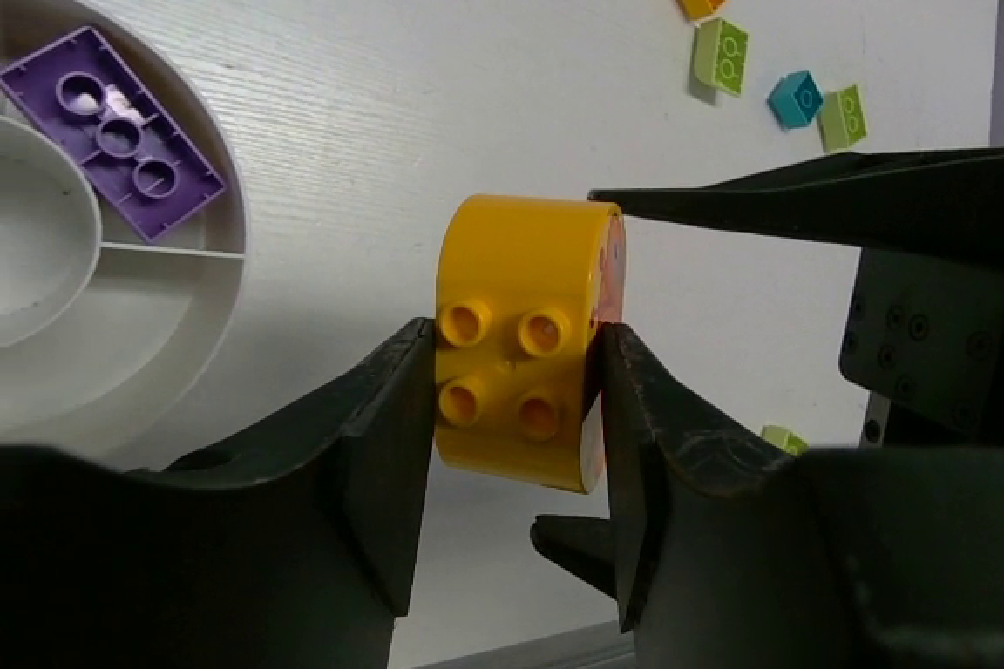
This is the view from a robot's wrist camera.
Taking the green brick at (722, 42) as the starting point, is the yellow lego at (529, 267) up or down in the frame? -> down
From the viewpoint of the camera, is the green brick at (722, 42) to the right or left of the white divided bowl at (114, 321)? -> right
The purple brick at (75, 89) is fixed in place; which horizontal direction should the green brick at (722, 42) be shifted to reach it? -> left
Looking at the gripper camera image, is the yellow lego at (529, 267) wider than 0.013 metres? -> yes
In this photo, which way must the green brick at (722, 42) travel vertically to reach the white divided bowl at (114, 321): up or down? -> down
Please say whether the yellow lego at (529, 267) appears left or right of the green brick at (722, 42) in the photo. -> left
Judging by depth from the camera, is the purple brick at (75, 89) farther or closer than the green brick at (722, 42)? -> closer
